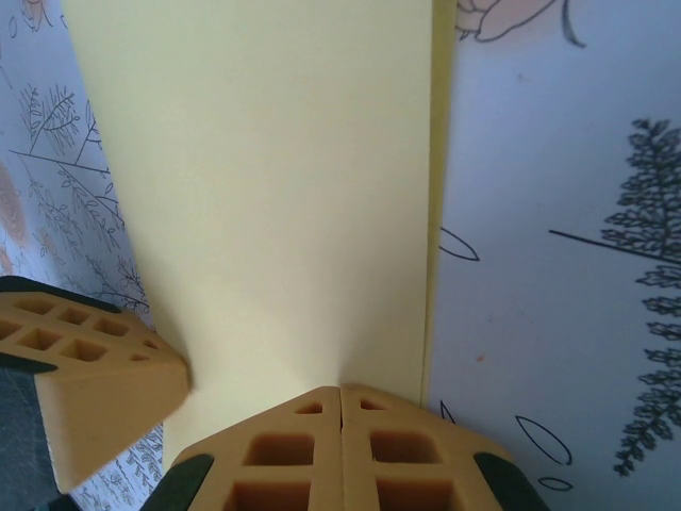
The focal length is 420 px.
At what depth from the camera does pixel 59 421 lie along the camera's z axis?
0.342ft

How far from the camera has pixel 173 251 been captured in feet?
0.385

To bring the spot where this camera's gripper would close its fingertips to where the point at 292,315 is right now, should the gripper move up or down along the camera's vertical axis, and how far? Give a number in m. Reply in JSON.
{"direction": "up", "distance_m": 0.020}

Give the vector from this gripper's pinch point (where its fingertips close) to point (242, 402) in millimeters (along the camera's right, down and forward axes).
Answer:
(-29, 9, 28)

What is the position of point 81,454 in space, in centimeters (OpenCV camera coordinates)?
(-6.9, 5.3, 11.0)

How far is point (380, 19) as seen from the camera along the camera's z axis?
0.201 ft

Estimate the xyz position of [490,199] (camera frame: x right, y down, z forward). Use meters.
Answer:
(0.021, -0.008, 0.060)

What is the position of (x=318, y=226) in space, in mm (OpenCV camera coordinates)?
(-4, -6, 81)

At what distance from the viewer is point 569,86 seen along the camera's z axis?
5.0 centimetres

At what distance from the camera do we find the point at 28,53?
0.135 meters

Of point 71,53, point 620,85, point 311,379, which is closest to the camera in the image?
point 620,85

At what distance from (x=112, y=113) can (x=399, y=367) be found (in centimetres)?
10.2

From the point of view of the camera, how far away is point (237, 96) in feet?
0.273

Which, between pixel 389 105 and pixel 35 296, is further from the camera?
pixel 35 296

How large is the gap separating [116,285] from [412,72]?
13.4 centimetres

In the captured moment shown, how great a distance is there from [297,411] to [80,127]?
0.113 m

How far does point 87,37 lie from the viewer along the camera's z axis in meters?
0.110

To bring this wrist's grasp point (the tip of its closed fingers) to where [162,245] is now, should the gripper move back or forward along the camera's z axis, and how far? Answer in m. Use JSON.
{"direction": "forward", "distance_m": 0.027}

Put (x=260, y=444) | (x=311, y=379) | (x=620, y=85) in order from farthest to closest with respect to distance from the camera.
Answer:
(x=311, y=379) → (x=260, y=444) → (x=620, y=85)

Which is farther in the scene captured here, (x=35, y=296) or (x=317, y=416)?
(x=35, y=296)

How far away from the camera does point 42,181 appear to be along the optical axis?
0.164 metres

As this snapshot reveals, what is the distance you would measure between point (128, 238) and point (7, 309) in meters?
0.039

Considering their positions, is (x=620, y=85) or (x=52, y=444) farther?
(x=52, y=444)

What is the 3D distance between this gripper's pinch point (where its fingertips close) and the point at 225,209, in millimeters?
53

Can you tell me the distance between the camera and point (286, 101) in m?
0.076

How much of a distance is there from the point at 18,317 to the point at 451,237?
0.414 feet

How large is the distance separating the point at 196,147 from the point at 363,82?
48mm
